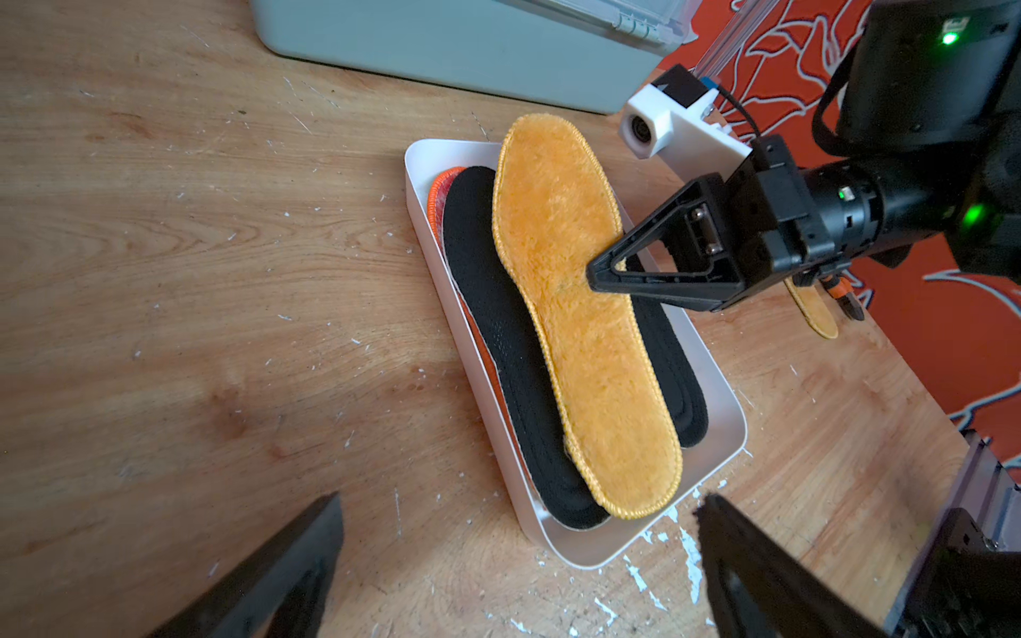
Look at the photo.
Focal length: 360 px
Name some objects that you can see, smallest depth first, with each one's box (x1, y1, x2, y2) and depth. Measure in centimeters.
- black insole: [442, 166, 707, 530]; 22.2 cm
- orange insole: [426, 167, 532, 482]; 25.6 cm
- white plastic tray: [405, 139, 747, 569]; 26.0 cm
- gray plastic box: [251, 0, 701, 113]; 37.3 cm

